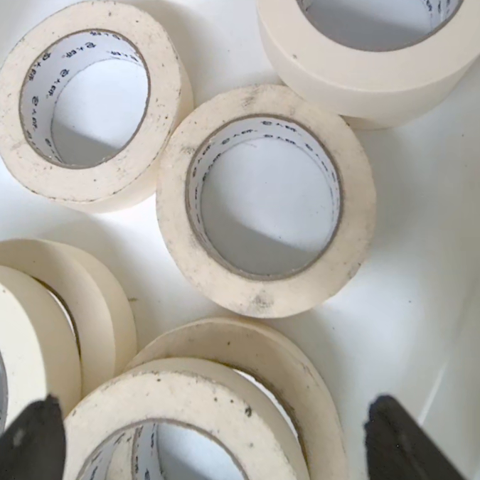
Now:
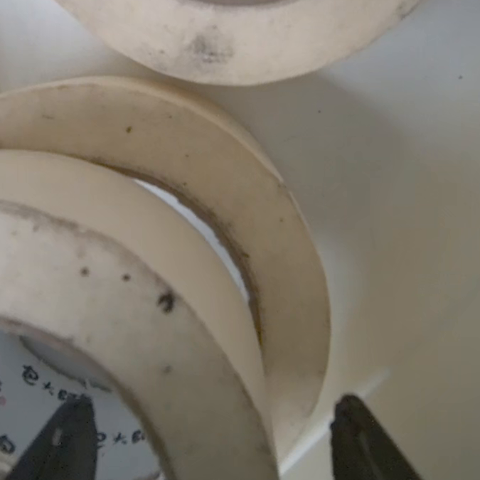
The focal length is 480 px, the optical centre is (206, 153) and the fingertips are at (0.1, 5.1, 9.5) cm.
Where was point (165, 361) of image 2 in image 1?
[250, 441]
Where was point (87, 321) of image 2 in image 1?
[217, 422]
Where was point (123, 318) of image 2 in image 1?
[231, 420]
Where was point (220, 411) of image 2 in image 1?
[276, 466]
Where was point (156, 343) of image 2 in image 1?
[246, 432]
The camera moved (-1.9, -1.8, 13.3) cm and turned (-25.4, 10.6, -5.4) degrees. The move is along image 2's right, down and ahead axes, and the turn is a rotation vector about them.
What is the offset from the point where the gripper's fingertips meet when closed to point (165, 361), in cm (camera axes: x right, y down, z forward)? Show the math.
In image 1: (250, 441)
Lens distortion: small, but non-square pixels can throw off triangulation
Estimated depth ≈ 7.8 cm
Right of the camera ≈ -0.7 cm
Down from the camera ≈ 3.1 cm
Offset = (right, down, depth) − fingertips = (-0.7, 3.1, 7.8) − (0.1, 5.1, 9.5) = (-0.8, -2.0, -1.7) cm
Between the fingers? no
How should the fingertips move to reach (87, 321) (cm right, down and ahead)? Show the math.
In image 1: (217, 422)
Lens distortion: small, but non-square pixels can throw off triangulation
Estimated depth ≈ 7.7 cm
Right of the camera ≈ -1.9 cm
Down from the camera ≈ 2.5 cm
Offset = (right, down, depth) − fingertips = (-1.9, 2.5, 7.7) − (0.1, 5.1, 9.5) = (-2.0, -2.6, -1.8) cm
Between the fingers? no
